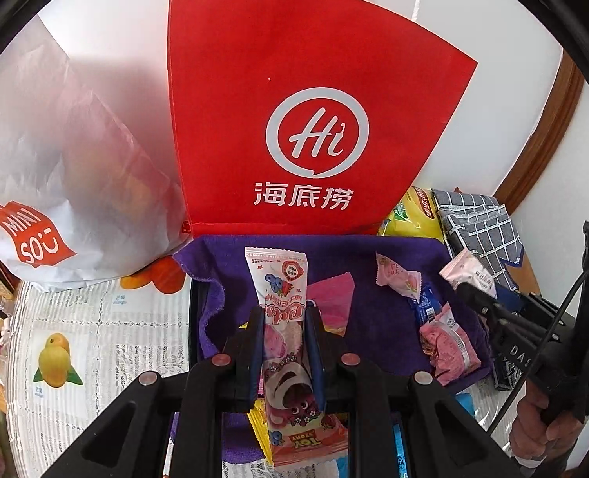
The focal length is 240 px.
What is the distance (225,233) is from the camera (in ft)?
0.798

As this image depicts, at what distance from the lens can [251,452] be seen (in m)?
0.118

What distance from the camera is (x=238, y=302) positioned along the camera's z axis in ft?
0.752

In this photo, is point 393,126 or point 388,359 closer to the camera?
point 393,126

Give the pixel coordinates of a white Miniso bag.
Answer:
(53, 184)

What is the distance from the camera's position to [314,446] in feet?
0.229

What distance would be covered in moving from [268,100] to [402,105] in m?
0.103

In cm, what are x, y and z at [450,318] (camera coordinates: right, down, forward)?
(17.7, 8.6, 21.8)

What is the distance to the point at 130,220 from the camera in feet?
0.592

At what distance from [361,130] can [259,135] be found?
3.17 inches

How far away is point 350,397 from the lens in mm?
60

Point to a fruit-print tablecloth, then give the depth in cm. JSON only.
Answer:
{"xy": [91, 333], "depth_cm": 16.9}

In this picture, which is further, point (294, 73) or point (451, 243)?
point (451, 243)

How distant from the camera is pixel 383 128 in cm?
17.3

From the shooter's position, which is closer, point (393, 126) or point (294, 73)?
point (294, 73)

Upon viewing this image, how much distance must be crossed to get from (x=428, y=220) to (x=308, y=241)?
0.673 ft

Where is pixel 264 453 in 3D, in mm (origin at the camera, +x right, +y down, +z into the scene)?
(-19, 148, 117)

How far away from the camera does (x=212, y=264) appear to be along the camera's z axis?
0.235 m

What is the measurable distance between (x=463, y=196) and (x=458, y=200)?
0.062ft

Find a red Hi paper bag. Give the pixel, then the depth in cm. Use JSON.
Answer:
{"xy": [311, 137], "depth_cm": 17.5}

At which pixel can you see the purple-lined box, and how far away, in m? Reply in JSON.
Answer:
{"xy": [366, 255], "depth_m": 0.286}
